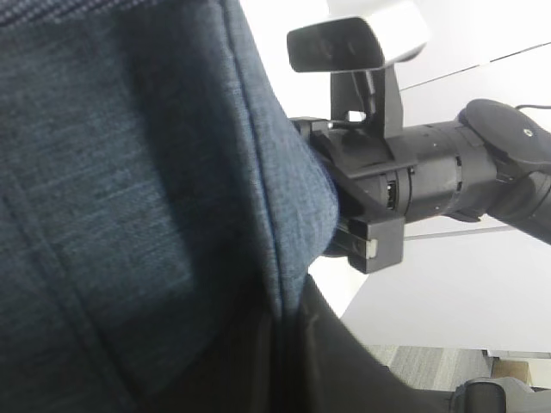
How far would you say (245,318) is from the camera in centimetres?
9.2

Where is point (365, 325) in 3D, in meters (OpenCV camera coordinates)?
(0.268, 0.398, 1.269)

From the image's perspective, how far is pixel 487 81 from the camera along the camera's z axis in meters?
0.833

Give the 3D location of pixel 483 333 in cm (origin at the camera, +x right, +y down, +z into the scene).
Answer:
(55.0, 37.3, 113.1)

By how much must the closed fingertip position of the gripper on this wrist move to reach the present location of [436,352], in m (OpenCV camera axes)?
(0.899, 0.867, 2.278)

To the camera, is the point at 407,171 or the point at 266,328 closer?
the point at 266,328

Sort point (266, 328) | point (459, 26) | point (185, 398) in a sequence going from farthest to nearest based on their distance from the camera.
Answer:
point (459, 26)
point (266, 328)
point (185, 398)

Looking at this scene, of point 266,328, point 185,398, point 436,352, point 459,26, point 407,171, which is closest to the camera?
point 185,398

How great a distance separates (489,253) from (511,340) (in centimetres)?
26.1

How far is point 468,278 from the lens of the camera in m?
1.086

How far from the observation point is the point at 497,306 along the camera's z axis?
1086 millimetres

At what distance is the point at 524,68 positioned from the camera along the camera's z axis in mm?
794

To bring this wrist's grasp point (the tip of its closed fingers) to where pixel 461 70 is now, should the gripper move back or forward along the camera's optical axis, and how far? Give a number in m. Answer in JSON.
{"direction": "forward", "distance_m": 0.720}

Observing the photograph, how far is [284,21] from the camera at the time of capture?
1.938 ft

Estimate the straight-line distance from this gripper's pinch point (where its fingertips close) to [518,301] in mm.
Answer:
1138

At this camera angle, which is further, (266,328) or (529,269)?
(529,269)

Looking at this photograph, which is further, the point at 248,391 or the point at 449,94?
the point at 449,94

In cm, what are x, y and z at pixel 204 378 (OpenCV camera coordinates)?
(-1.2, 3.1, 7.1)

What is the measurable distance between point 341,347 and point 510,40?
2.862 feet

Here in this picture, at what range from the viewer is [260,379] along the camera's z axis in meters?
0.070

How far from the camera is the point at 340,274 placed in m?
0.612

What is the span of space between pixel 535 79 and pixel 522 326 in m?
0.635

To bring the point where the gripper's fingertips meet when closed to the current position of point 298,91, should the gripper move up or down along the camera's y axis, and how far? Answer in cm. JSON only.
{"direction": "up", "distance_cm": 17.3}

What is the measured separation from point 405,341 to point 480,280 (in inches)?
11.79

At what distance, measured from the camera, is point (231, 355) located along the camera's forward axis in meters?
0.078
